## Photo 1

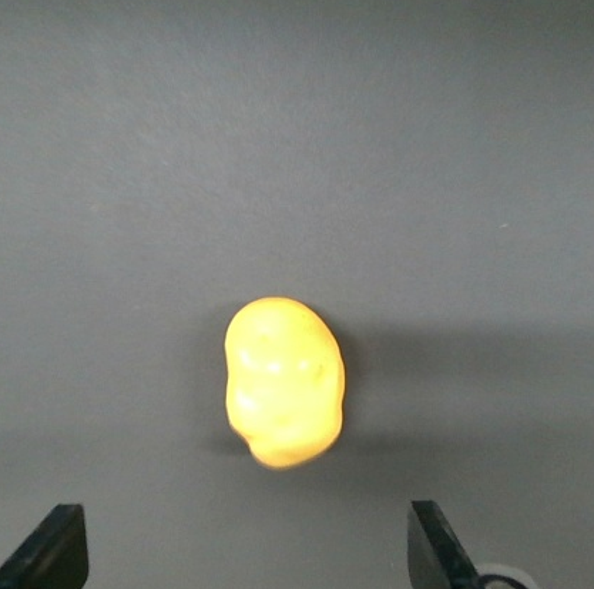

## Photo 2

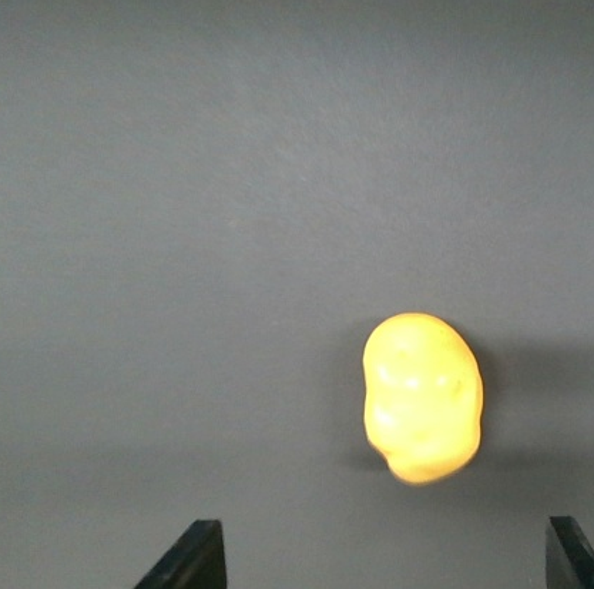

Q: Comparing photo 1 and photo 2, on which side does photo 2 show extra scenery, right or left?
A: left
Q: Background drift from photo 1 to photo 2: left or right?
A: right
